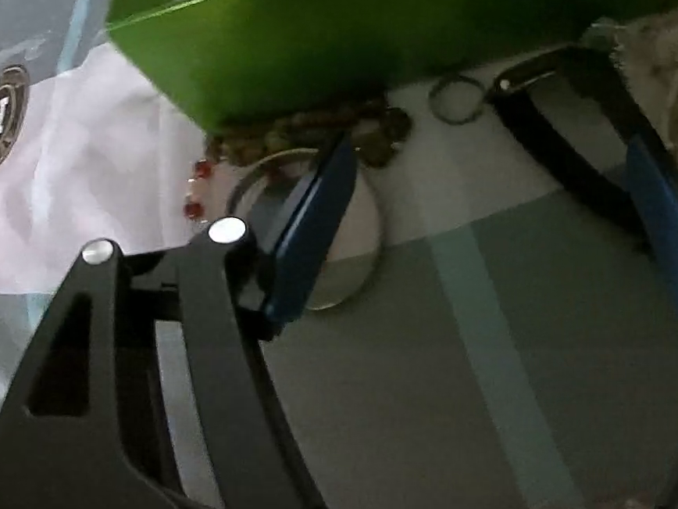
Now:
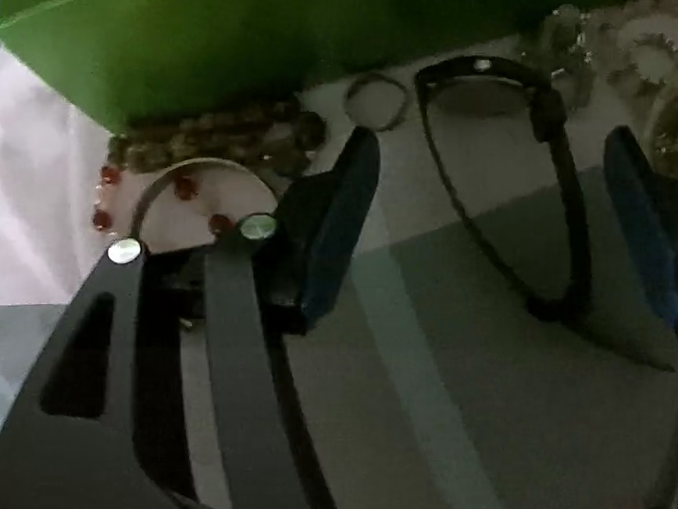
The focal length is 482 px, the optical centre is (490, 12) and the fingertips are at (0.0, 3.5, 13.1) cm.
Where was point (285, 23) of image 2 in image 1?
[367, 32]
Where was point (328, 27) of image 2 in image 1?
[405, 35]
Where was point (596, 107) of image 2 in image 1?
[639, 99]
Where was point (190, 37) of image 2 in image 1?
[279, 44]
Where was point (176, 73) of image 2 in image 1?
[269, 76]
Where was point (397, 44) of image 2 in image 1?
[472, 49]
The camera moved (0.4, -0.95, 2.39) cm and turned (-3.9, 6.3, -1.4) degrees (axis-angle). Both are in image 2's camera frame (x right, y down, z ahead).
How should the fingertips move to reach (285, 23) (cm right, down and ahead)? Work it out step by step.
Same point in image 1: (367, 32)
Lens distortion: too large to triangulate
Depth: about 12.5 cm
Right of the camera: about -5.7 cm
Down from the camera: about 0.3 cm
Offset = (right, down, depth) - fingertips = (-5.7, 0.3, 12.5) - (0.0, 3.5, 13.1) = (-5.7, -3.2, -0.6) cm
If I closed now, would that point be between the fingertips? no
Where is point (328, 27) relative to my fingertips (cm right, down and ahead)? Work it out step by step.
Same point in image 1: (405, 35)
Lens distortion: too large to triangulate
Depth: about 13.3 cm
Right of the camera: about -4.6 cm
Down from the camera: about 0.5 cm
Offset = (right, down, depth) - fingertips = (-4.6, 0.5, 13.3) - (0.0, 3.5, 13.1) = (-4.6, -3.0, 0.2) cm
If I closed now, would that point be between the fingertips? no
